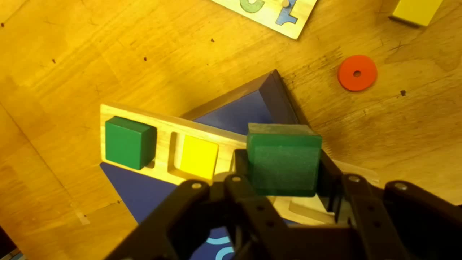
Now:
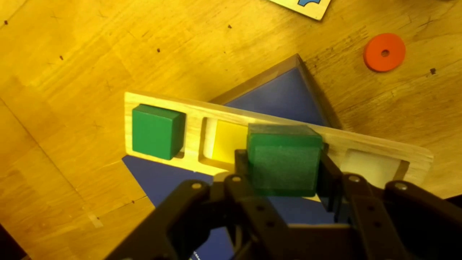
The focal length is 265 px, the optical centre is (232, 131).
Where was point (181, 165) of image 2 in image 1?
[152, 174]
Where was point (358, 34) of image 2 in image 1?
[333, 54]
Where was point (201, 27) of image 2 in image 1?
[185, 40]
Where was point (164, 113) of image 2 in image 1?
[136, 126]
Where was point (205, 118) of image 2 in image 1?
[173, 132]
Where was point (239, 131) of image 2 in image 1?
[204, 146]
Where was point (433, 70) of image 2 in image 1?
[403, 92]
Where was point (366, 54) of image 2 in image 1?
[339, 73]
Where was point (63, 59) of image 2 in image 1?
[55, 62]
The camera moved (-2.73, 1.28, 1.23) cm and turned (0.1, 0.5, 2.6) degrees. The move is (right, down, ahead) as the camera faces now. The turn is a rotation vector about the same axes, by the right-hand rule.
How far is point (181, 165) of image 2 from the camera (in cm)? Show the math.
Same point in image 1: (152, 174)
Lens distortion: small
Corrected for the turn = (152, 174) rotated by (-0.1, -0.5, -2.6) degrees = (151, 178)
Shift in x = 151 - 181 = -30 px
Pixels from centre = 151 - 232 = -81 px
Depth = (focal length * move right - pixels from centre * move ahead) / shift = (265 * (-2.73) - (-81) * 1.23) / (-30) = (-723.45 - (-99.63)) / (-30) = -623.82 / (-30) = 20.8 cm
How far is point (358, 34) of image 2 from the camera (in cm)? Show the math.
Same point in image 1: (333, 54)
Lens distortion: small
Corrected for the turn = (333, 54) rotated by (-0.1, -0.5, -2.6) degrees = (327, 50)
Shift in x = 327 - 358 = -31 px
Pixels from centre = 327 - 232 = 95 px
Depth = (focal length * move right - pixels from centre * move ahead) / shift = (265 * (-2.73) - 95 * 1.23) / (-31) = (-723.45 - 116.85) / (-31) = -840.3 / (-31) = 27.1 cm
